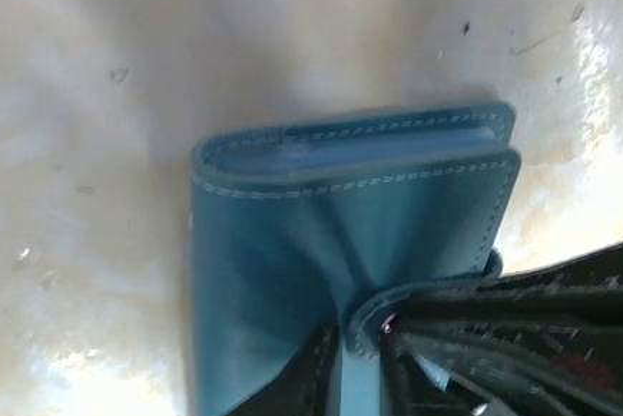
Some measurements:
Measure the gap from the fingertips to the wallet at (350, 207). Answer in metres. 0.038 meters.
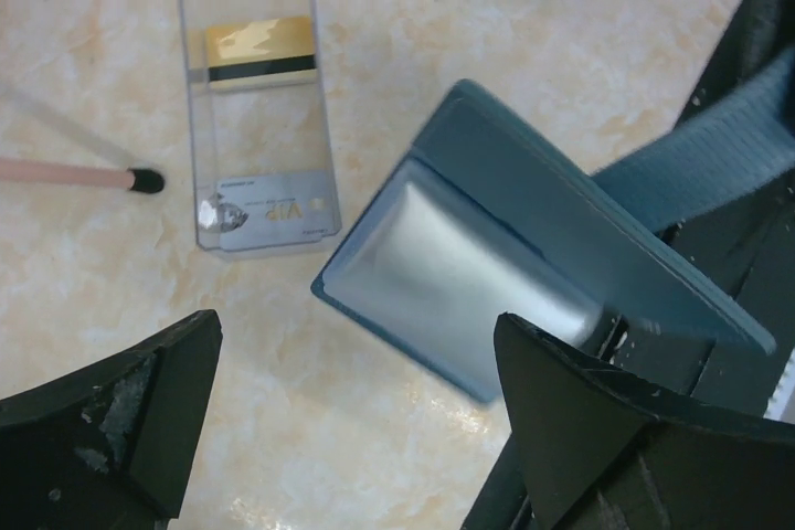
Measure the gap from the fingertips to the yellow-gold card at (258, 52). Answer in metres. 0.309 meters.
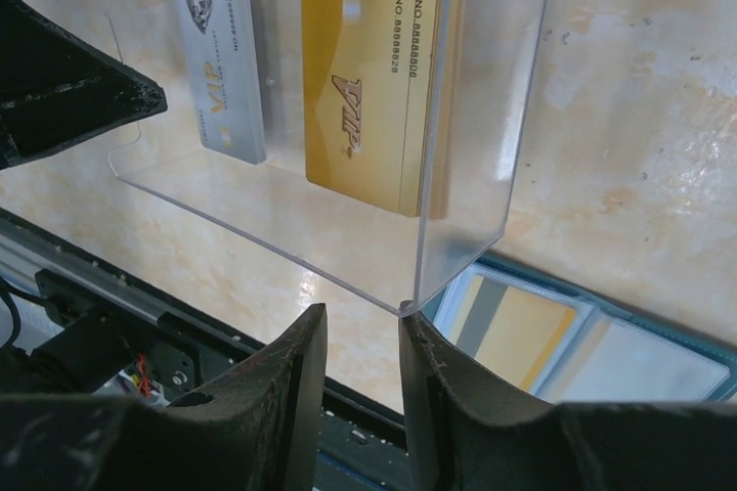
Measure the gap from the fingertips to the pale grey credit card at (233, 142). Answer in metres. 0.152 meters.
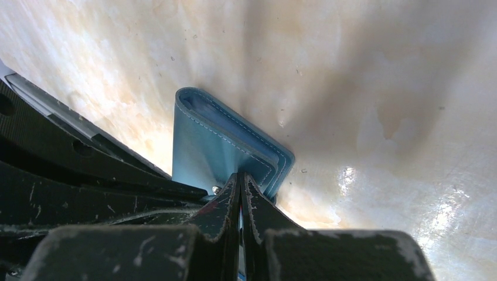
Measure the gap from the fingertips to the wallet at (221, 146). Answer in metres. 0.022 meters.
